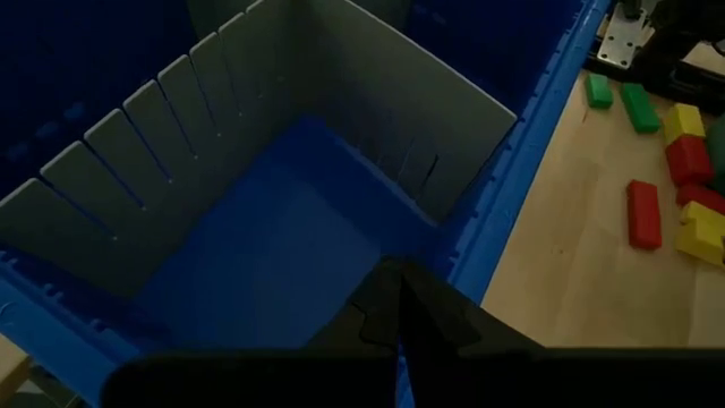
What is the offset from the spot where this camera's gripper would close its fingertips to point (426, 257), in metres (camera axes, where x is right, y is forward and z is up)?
(0.050, 0.247, -0.029)

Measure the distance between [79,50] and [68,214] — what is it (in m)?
0.202

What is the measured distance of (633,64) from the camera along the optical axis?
0.583 meters

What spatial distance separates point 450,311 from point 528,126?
0.774 feet

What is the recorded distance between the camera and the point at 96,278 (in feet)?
0.979

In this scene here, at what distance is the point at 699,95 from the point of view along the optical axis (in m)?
0.559

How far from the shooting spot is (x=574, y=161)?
50.5 cm

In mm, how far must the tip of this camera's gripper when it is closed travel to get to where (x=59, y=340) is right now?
169

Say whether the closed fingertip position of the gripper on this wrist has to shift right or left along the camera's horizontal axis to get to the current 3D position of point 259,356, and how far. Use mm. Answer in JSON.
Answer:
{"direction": "left", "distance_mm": 20}

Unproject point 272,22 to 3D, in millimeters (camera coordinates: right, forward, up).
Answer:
(-85, 333, 170)

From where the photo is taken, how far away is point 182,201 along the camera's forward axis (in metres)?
0.354

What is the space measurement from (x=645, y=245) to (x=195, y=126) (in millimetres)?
510

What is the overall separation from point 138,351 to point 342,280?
0.234m

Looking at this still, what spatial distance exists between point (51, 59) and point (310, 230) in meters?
0.291

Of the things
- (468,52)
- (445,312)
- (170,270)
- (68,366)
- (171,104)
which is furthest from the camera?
(468,52)

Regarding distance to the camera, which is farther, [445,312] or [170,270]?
[170,270]

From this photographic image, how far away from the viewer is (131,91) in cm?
41.7

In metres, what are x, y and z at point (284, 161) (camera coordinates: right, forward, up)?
(-0.099, 0.456, 0.058)

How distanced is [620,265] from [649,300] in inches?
1.80

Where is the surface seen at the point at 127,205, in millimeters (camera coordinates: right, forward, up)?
(-189, 289, 2)

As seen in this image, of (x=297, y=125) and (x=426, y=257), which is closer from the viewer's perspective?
(x=426, y=257)

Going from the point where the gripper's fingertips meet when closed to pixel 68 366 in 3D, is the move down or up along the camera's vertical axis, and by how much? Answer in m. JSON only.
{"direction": "down", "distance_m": 0.053}

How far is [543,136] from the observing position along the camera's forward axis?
0.853 ft

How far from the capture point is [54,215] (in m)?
0.234

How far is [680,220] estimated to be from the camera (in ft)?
1.498

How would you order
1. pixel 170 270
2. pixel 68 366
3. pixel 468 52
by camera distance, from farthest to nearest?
pixel 468 52
pixel 170 270
pixel 68 366

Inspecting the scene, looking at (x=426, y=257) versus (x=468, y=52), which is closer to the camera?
(x=426, y=257)
